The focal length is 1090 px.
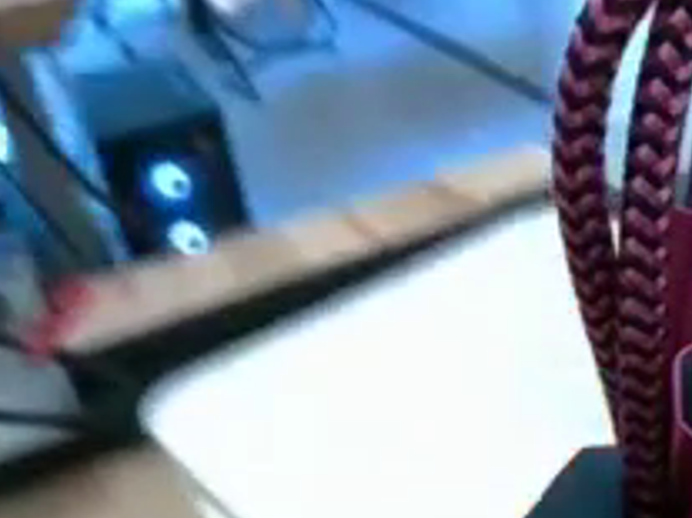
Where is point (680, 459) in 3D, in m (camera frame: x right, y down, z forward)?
(0.028, 0.017, 0.087)

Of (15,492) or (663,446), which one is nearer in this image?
(663,446)

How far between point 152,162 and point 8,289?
1.586m

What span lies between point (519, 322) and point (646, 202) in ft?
1.134

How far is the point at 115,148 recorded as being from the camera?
6.844 feet

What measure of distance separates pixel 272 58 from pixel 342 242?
3.455 meters

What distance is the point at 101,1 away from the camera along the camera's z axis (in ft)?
13.572

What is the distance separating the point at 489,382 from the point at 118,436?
0.194 meters

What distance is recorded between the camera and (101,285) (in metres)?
0.645

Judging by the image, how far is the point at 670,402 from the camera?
0.091 metres

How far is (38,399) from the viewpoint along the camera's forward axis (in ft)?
1.684

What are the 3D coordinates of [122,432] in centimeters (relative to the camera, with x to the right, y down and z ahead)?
(-9.5, 7.7, 50.8)

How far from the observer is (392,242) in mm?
624

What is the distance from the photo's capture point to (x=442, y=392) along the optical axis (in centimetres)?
38.2

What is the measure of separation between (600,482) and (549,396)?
29.7 centimetres

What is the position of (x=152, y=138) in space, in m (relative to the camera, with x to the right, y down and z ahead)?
(-0.334, -0.215, 2.113)

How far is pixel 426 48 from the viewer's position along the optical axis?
3.858 metres

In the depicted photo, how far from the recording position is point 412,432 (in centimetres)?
36.0

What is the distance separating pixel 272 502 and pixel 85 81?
7.044 feet
